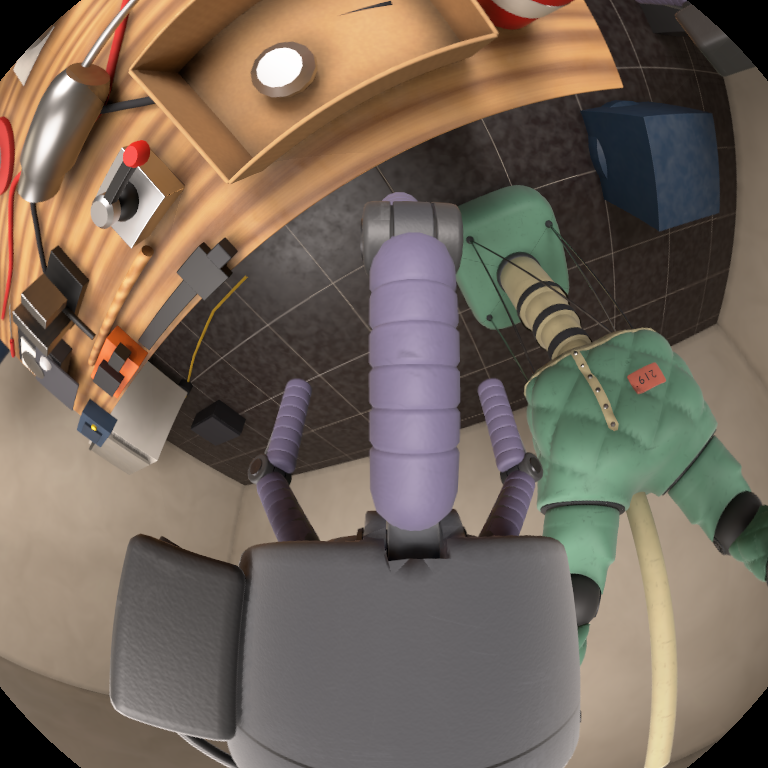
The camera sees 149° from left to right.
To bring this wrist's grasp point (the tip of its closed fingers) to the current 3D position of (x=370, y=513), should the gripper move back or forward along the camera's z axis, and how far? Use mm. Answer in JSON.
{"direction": "back", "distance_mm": 83}

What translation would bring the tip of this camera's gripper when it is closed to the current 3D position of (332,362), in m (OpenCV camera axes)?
(-0.282, -0.096, 1.435)

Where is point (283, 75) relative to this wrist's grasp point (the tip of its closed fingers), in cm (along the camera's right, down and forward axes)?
(-10.4, -28.2, 3.2)

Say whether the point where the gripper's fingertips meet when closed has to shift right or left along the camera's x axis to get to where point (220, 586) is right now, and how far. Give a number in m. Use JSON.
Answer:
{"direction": "left", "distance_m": 0.032}

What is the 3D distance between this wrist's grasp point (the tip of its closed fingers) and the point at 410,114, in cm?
30.7

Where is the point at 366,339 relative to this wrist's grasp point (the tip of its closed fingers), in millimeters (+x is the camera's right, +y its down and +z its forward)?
(-92, -201, 1318)

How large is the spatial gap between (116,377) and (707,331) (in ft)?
10.232

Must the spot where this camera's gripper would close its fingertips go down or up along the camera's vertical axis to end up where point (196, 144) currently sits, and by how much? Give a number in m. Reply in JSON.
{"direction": "up", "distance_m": 0.206}

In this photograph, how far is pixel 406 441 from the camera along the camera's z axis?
3.8cm

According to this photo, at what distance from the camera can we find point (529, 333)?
139.5 centimetres

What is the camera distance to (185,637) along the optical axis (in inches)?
1.01

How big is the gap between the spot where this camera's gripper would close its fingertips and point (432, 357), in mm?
92

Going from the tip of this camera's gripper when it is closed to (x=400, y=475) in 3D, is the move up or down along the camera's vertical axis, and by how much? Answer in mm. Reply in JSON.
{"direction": "down", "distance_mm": 31}

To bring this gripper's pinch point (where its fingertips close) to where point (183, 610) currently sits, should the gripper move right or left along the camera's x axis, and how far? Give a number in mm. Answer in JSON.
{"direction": "left", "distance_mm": 37}

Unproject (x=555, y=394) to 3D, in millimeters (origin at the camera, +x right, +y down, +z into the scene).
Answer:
(295, 18, 448)

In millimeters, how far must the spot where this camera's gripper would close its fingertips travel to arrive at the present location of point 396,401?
93

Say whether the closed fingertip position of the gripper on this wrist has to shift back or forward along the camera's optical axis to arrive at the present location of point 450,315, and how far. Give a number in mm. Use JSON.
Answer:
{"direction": "back", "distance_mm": 89}

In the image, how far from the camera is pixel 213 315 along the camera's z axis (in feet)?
4.296

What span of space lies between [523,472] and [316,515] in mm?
2446

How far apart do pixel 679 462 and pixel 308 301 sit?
137.9 centimetres
